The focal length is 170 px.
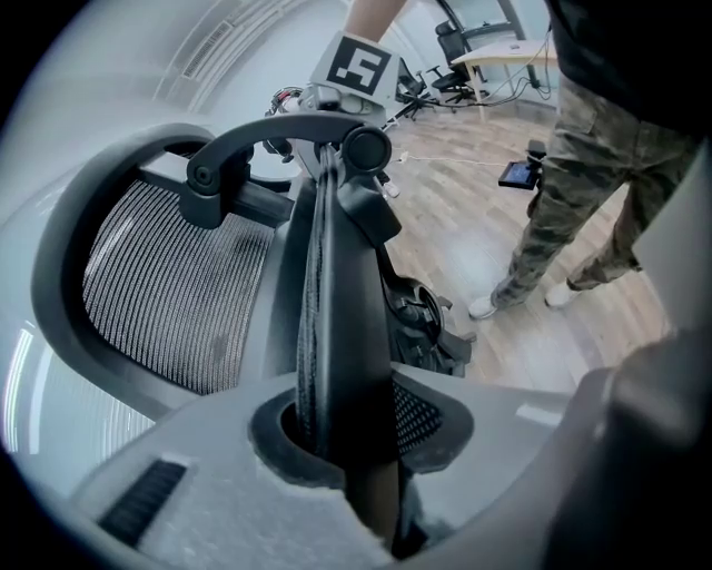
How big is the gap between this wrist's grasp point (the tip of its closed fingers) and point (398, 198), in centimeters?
178.8

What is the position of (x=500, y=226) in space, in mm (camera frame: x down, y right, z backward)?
(-373, 946, -883)

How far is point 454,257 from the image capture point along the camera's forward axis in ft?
3.403

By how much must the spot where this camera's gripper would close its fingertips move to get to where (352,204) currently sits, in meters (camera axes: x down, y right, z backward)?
(-0.118, -0.012, -0.021)

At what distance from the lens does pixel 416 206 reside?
140.5cm

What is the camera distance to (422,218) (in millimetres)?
1317

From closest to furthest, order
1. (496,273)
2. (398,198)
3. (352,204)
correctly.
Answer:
(352,204), (496,273), (398,198)

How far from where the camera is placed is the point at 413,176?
1.576m

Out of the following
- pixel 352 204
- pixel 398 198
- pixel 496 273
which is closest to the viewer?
pixel 352 204

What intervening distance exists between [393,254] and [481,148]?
139.3 cm

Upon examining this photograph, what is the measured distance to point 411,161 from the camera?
1689mm

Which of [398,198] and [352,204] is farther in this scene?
[398,198]

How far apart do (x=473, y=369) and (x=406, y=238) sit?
1.057m

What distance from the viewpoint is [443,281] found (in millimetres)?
1040

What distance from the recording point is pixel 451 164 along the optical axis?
130.1 cm

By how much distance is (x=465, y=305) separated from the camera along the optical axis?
898 mm

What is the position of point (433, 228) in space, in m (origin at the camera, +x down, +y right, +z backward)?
(-0.424, 0.597, -1.217)

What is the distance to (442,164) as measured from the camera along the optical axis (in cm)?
137.4

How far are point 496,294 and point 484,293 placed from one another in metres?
0.126

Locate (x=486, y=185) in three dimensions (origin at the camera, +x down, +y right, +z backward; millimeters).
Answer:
(-767, 1018, -1015)

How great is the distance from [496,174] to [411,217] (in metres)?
0.827

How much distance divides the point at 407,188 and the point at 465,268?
1.079 metres

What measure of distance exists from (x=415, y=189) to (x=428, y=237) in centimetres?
62.8
